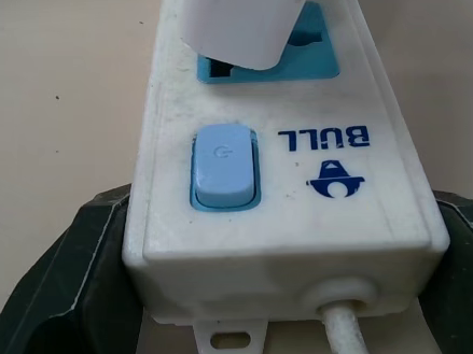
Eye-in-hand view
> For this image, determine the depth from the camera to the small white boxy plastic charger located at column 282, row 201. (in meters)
0.074 meters
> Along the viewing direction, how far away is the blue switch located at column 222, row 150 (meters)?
0.078 meters
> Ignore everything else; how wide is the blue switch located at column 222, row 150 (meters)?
0.011 meters
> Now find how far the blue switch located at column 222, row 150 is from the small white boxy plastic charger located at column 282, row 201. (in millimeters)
15 millimeters
